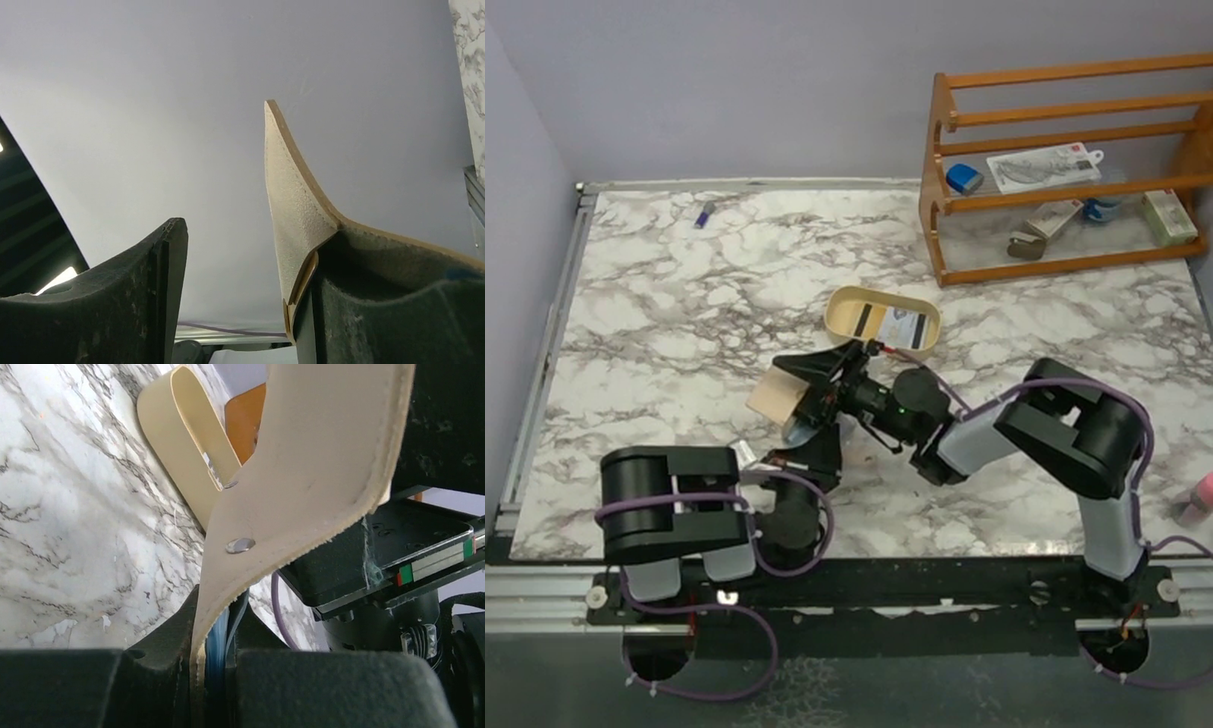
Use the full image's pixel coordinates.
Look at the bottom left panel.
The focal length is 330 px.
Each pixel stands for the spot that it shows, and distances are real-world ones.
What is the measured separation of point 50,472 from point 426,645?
0.217 metres

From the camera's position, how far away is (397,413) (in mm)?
59

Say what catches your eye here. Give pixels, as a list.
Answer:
- card holder (304, 462)

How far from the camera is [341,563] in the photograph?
0.098 metres

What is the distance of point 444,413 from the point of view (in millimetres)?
115

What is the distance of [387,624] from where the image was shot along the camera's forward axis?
0.142 m

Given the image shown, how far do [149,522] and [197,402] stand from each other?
0.168 meters

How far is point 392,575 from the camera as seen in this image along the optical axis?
0.105 metres

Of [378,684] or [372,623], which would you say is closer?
[378,684]

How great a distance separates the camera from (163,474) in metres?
0.312

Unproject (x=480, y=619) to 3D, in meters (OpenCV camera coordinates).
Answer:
(0.120, 0.037, 0.167)

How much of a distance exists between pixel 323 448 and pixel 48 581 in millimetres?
158

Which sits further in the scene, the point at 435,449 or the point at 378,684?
the point at 435,449

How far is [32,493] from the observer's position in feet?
0.573

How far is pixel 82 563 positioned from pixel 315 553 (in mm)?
153

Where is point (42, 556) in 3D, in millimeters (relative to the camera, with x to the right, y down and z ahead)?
(-106, 6, 170)

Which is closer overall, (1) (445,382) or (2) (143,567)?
(1) (445,382)

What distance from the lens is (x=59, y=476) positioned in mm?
194
